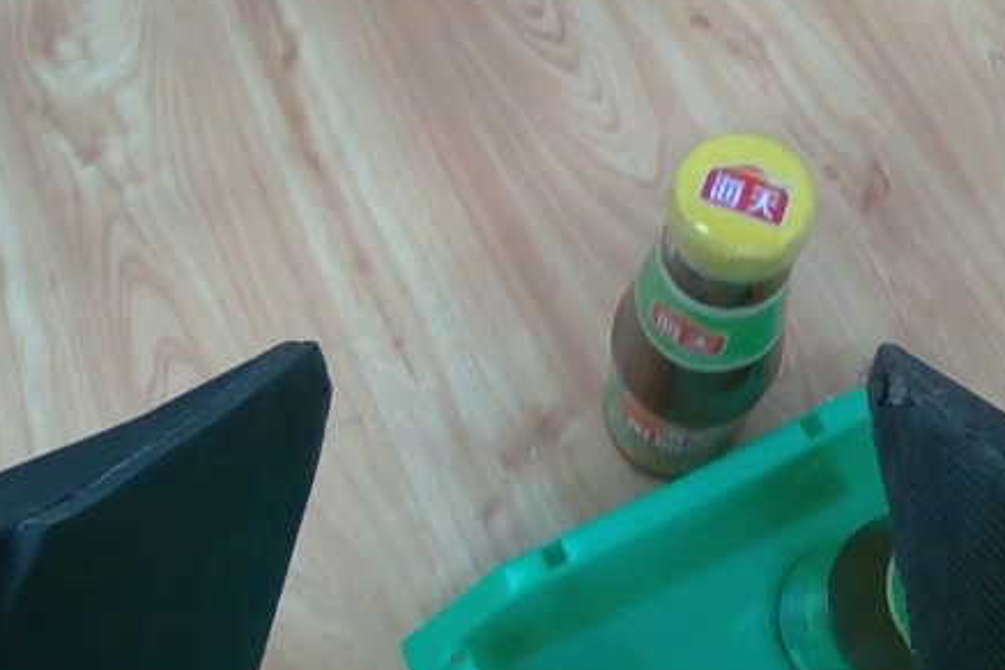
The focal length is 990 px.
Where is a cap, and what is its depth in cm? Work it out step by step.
Location: (746, 199)
Edges: (732, 279), (752, 135)
Size in pixels = √((752 − 732)² + (279 − 135)²) = 145 px
Physical size ≈ 3.2 cm
Distance from the camera = focal length × physical size ÷ size in pixels = 990 × 3.2 ÷ 145 = 21.8 cm
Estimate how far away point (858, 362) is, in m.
0.402
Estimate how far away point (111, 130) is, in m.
0.431
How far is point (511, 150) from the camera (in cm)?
43.6
